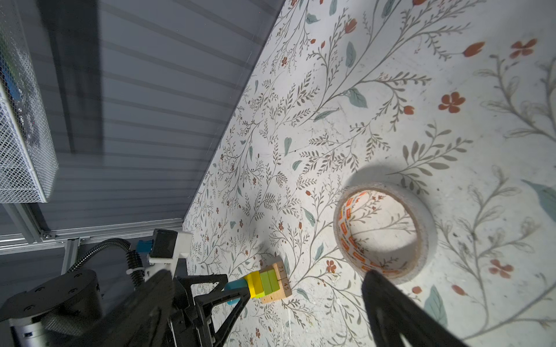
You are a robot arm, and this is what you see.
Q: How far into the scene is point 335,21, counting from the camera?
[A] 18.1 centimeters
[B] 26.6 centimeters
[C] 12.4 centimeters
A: B
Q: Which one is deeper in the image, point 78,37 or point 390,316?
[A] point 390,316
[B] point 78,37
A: B
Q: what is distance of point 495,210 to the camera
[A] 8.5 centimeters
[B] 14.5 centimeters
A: B
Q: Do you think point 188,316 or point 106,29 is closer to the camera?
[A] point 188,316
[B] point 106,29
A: A
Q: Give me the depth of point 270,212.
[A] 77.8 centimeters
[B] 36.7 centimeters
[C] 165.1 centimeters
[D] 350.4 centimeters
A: B
